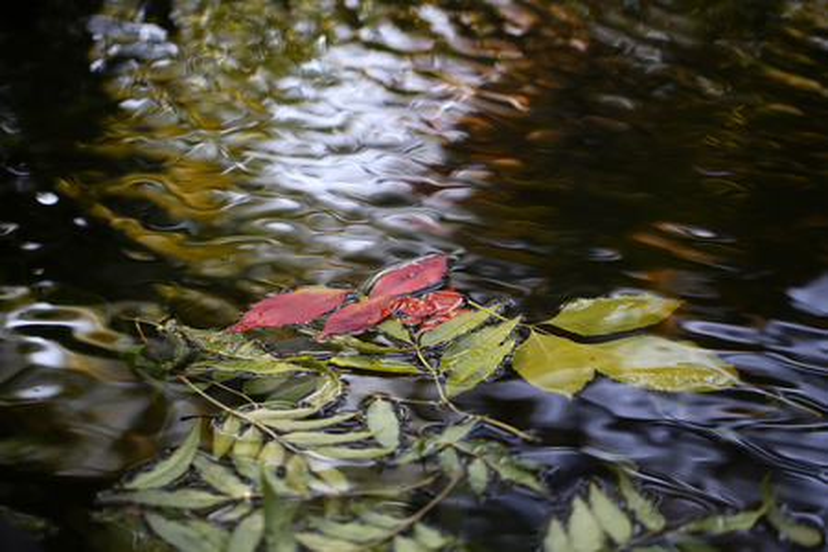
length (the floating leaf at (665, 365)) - 7.3 centimetres
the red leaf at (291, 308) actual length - 7.0 centimetres
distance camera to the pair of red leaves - 52.8 centimetres
